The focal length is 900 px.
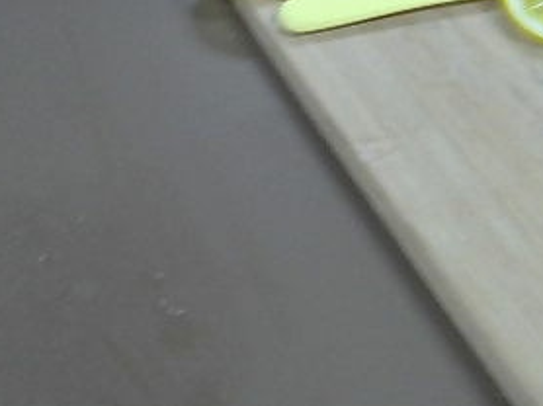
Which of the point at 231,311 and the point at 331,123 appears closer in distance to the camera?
the point at 231,311

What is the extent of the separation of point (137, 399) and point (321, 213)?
119 mm

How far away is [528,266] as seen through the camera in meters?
0.371

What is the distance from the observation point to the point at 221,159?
0.435m

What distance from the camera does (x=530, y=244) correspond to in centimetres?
37.8

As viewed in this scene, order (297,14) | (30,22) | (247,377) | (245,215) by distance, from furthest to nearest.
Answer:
1. (30,22)
2. (297,14)
3. (245,215)
4. (247,377)

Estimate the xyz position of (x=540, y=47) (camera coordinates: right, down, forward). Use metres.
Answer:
(0.132, -0.077, 0.452)

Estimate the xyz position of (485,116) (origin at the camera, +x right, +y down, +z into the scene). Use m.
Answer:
(0.099, -0.040, 0.424)

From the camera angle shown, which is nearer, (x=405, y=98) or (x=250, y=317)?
(x=250, y=317)

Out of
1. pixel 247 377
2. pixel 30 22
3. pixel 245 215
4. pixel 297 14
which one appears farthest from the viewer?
pixel 30 22

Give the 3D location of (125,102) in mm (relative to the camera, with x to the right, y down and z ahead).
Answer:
(-75, -52, 461)

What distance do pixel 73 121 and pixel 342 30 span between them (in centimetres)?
14.6

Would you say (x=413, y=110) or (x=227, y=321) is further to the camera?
(x=413, y=110)

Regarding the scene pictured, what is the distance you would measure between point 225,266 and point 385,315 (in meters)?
0.072

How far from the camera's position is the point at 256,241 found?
40.3 centimetres

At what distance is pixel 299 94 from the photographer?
0.450 m

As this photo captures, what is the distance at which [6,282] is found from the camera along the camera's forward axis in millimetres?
393

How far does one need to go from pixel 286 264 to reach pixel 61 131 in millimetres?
139

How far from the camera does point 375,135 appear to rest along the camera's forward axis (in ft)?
1.373

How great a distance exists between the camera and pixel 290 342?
37.0 centimetres

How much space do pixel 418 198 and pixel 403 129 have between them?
41mm

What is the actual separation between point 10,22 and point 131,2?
70mm

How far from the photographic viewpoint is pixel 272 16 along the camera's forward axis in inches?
18.65
